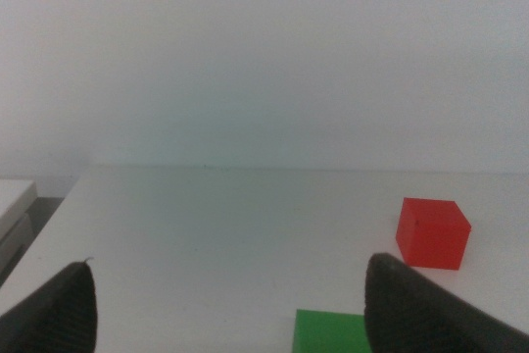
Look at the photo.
**How far laterally do the gripper fingers have to travel to be aligned with the red cube at (434, 226)?**
Lining my fingers up with the red cube at (434, 226) takes a sideways move of 205 millimeters to the right.

**How far laterally do the gripper fingers have to travel to be aligned with the green cube at (327, 331)?**
Lining my fingers up with the green cube at (327, 331) takes a sideways move of 71 millimeters to the right.

**Approach-axis distance from fingertips to the red cube at (434, 226), please.**
Projected onto the approach axis, the distance from the fingertips to the red cube at (434, 226) comes to 280 millimeters.

**Determine the vertical component, in the gripper camera image, of the green cube at (327, 331)'s offset from the gripper's pointing line.**
Seen from the wrist camera, the green cube at (327, 331) sits off the gripper axis vertically, at 131 millimeters down.

**What advance is still needed to bring the fingertips level with the green cube at (327, 331)?**
The approach depth from the fingertips to the green cube at (327, 331) is about 140 millimeters.

